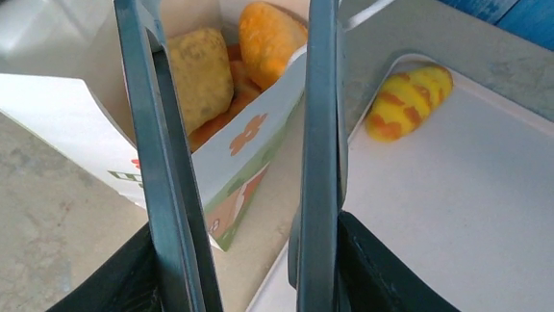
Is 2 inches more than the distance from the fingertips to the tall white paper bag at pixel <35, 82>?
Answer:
Nope.
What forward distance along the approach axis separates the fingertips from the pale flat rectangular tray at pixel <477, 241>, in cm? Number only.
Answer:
20.5
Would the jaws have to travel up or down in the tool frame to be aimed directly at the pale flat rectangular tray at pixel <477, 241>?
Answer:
down
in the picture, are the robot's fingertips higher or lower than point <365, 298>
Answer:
Higher.
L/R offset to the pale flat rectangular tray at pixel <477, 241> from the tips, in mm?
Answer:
right: 231
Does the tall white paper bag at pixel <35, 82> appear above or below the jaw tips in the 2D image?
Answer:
Above.
